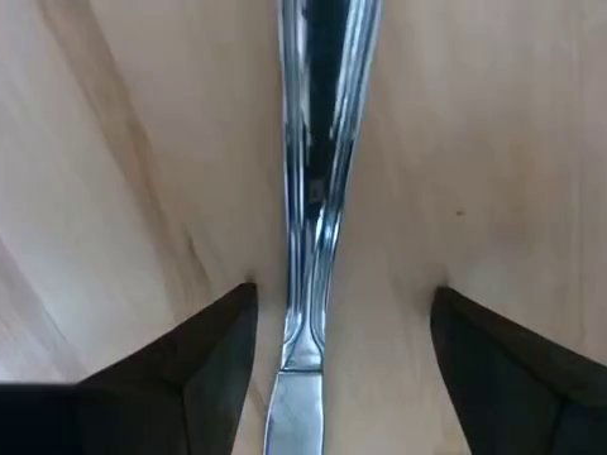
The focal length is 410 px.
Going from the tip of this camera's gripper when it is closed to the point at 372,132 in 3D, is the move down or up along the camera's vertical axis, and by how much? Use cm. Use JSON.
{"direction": "up", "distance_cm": 4.0}

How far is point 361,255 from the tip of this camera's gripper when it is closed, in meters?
0.016

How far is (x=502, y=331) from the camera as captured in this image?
7.7 cm

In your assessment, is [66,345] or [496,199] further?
[66,345]

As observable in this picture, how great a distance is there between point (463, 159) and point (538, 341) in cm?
3.9

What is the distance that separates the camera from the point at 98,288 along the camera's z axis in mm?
106

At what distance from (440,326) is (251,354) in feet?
0.149

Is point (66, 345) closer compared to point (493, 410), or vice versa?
point (493, 410)

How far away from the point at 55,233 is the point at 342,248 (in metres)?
0.070

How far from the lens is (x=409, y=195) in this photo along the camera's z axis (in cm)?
9.2

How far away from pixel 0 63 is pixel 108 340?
2.83 inches

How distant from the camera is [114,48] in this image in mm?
81

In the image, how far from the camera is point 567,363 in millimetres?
65

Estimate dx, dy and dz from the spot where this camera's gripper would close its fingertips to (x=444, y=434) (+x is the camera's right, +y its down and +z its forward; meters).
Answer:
(0.032, 0.044, 0.015)

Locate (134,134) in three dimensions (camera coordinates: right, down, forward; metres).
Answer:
(-0.036, -0.020, 0.088)

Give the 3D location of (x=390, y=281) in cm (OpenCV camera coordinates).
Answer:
(2.2, 1.3, 10.1)

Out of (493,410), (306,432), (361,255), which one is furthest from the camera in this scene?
(306,432)

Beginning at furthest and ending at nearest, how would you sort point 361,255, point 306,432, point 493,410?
point 306,432
point 361,255
point 493,410

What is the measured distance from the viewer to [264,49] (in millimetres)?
80

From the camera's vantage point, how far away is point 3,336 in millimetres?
113

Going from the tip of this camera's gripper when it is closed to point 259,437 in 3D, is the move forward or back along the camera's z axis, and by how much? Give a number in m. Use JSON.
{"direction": "forward", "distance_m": 0.019}

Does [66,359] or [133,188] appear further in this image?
[66,359]

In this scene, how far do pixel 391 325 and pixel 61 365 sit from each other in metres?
0.094

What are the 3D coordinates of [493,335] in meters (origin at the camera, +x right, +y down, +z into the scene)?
(0.036, 0.020, 0.076)

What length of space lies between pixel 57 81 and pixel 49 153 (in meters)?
0.016

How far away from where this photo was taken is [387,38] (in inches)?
3.09

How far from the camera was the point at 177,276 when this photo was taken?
0.339ft
